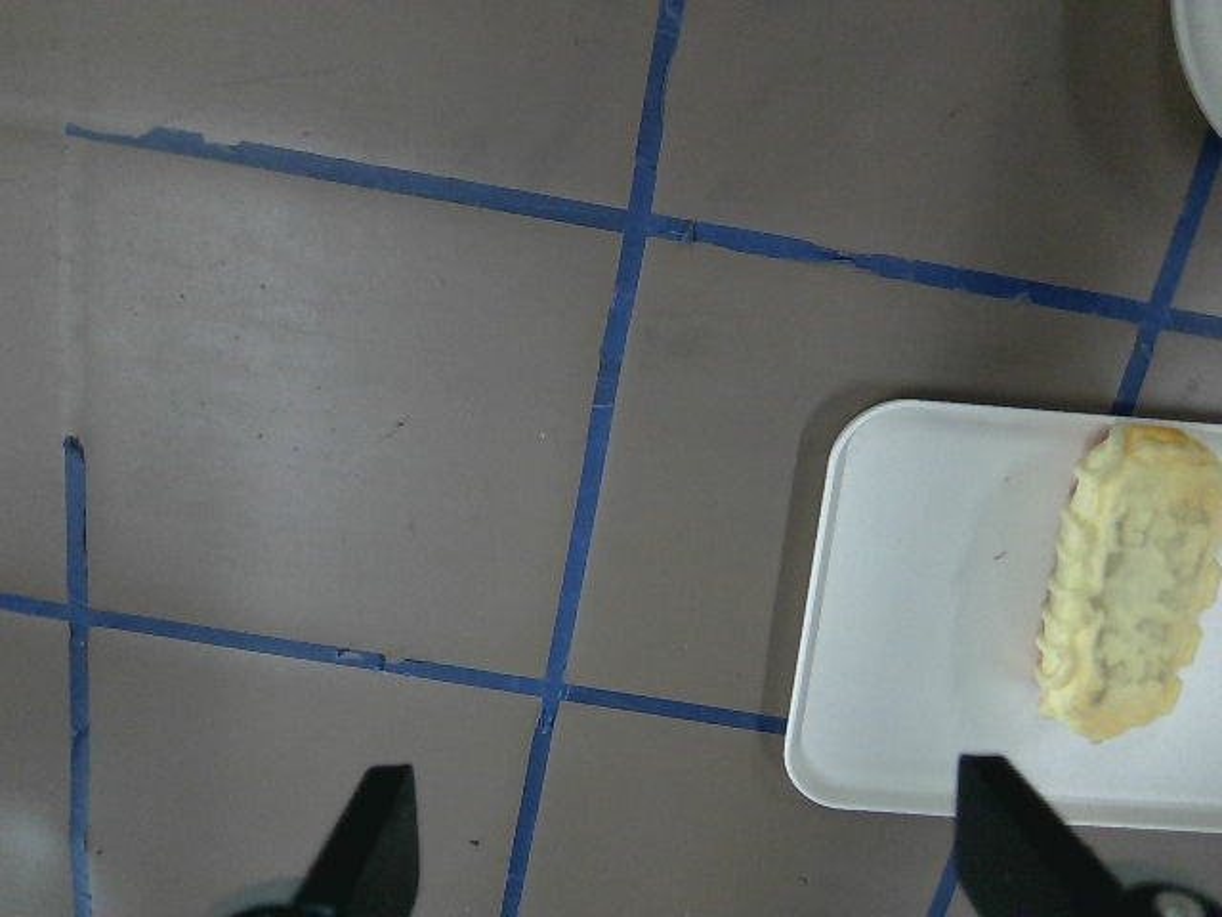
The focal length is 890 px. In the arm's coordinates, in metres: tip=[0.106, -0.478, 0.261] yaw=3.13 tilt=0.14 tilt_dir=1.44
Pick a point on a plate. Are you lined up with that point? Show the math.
Plate: pixel (944, 495)
Where the gripper would land: (648, 442)
Offset right in the image: about 0.139 m
Offset up in the image: about -0.029 m
Image right, in the arm's axes = (cos(yaw), sin(yaw)) = (cos(3.13), sin(3.13)) = (-1.000, 0.012)
Image up, in the arm's axes = (-sin(yaw), cos(yaw)) = (-0.012, -1.000)
Move = offset right * image right + offset up * image up = 0.139 * (-1.000, 0.012) + (-0.029) * (-0.012, -1.000) = (-0.139, 0.031) m
Target = tip + move = (0.106, -0.478) + (-0.139, 0.031) = (-0.033, -0.447) m
Distance to move = sqrt((-0.139)^2 + 0.031^2) = 0.142 m
Lined up (within 0.02 m)? 0.142 >= 0.02, so no
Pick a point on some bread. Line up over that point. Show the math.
Bread: pixel (1135, 577)
Where the gripper would land: (648, 442)
Offset right in the image: about 0.212 m
Offset up in the image: about -0.057 m
Image right, in the arm's axes = (cos(yaw), sin(yaw)) = (cos(3.13), sin(3.13)) = (-1.000, 0.012)
Image up, in the arm's axes = (-sin(yaw), cos(yaw)) = (-0.012, -1.000)
Move = offset right * image right + offset up * image up = 0.212 * (-1.000, 0.012) + (-0.057) * (-0.012, -1.000) = (-0.211, 0.060) m
Target = tip + move = (0.106, -0.478) + (-0.211, 0.060) = (-0.105, -0.418) m
Distance to move = sqrt((-0.211)^2 + 0.060^2) = 0.219 m
Lined up to begin with (within 0.02 m)? 0.219 >= 0.02, so no
